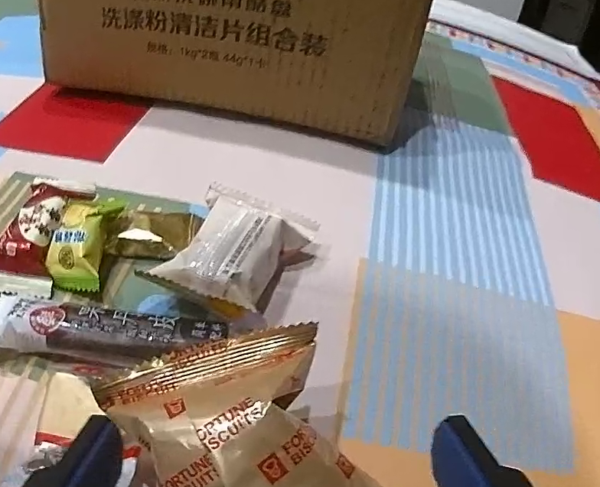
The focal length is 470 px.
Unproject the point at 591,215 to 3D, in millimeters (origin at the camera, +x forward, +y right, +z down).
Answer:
(274, 196, -23)

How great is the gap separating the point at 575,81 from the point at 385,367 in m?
0.507

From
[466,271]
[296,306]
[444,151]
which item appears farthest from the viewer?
[444,151]

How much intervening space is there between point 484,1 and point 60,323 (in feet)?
4.852

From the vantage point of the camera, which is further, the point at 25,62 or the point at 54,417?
the point at 25,62

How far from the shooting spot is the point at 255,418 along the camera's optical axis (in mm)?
109

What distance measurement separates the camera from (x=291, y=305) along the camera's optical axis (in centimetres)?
18.6

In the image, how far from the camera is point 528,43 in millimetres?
565

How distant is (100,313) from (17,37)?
14.39 inches

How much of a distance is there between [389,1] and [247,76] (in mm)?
89

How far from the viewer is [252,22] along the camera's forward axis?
230mm

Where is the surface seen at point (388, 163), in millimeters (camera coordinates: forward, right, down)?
(269, 51, -47)

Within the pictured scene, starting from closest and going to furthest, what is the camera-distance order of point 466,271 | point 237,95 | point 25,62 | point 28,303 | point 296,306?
point 28,303, point 296,306, point 466,271, point 237,95, point 25,62

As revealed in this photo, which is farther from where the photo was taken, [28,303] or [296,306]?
[296,306]

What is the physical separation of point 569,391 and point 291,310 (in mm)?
127

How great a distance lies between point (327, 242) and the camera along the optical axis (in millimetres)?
215

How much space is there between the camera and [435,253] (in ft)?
0.724

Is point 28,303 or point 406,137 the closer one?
point 28,303

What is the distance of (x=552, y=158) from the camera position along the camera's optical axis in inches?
12.45

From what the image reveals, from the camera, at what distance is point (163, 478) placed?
107 mm

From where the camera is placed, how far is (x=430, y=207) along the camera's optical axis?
0.246 metres

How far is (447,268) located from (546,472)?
0.338 feet

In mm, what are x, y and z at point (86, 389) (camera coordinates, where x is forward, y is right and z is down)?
(136, -69, 46)
